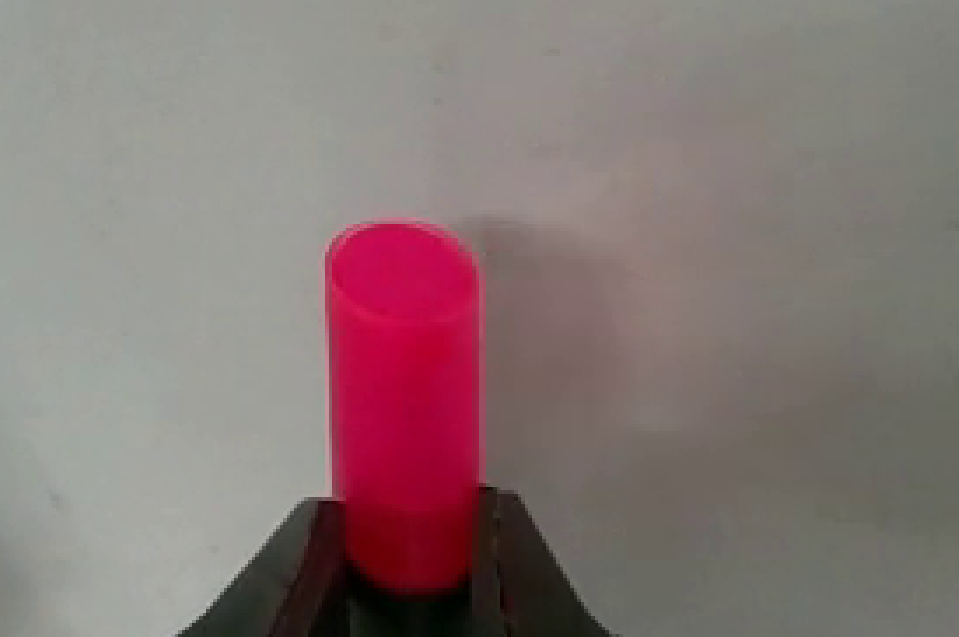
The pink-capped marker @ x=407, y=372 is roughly 1.5 centimeters across.
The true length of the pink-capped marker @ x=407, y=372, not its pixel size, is 3.9 centimeters.
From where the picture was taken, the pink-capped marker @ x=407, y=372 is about 13.5 centimeters away.
